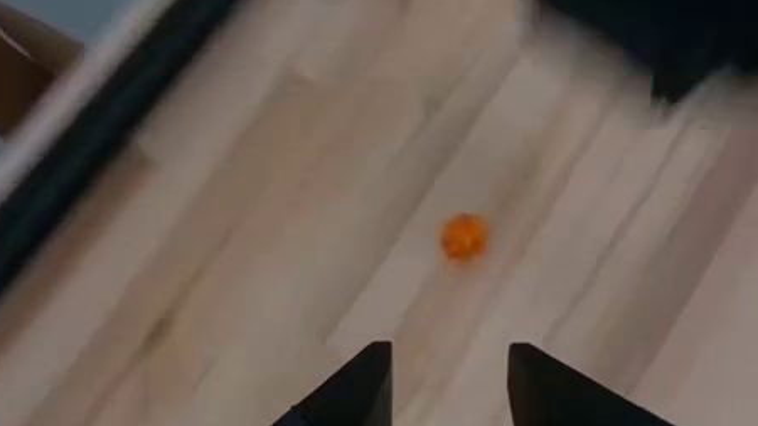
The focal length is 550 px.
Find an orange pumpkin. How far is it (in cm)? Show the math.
Pixel: (465, 231)
Opposite edges: (464, 214), (464, 260)
Apparent size = 260 − 214 = 46 px
Real size ≈ 2.2 cm
Depth = focal length × real size ÷ apparent size = 550 × 2.2 ÷ 46 = 26.3 cm
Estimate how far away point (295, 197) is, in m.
0.265
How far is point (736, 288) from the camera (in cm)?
28.6
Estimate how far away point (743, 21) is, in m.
0.100
